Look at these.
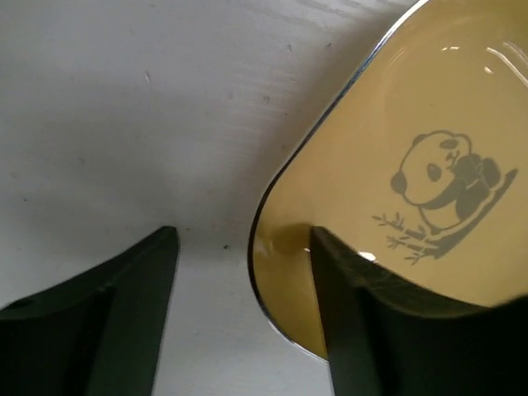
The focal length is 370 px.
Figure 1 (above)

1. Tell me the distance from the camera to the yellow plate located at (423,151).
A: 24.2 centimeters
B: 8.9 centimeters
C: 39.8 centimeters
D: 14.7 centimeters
D
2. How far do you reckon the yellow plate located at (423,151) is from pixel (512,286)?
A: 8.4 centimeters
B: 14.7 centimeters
A
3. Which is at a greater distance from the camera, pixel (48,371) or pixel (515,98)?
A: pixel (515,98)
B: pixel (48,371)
A
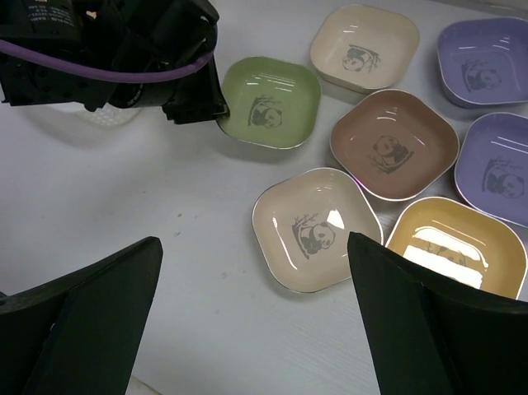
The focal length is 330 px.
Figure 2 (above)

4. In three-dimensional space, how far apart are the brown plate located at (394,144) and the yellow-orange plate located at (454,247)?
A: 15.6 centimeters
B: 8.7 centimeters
A
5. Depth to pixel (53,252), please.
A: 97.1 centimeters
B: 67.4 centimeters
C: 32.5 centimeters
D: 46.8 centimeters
D
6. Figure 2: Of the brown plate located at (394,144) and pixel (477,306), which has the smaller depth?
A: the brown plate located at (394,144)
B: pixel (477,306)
B
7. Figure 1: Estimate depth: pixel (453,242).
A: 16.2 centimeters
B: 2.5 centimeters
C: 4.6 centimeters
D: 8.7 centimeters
A
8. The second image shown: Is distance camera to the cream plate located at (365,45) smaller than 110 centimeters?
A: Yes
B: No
A
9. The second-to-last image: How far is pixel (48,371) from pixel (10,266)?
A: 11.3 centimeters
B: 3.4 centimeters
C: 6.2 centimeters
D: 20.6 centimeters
A
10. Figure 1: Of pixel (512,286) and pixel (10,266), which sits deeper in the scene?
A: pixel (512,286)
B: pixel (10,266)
A
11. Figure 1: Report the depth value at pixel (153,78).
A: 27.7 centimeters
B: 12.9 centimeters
B
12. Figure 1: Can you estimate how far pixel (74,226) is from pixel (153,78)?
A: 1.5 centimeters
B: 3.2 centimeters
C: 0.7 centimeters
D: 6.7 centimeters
D
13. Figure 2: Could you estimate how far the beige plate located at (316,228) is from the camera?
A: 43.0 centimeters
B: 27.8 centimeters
A
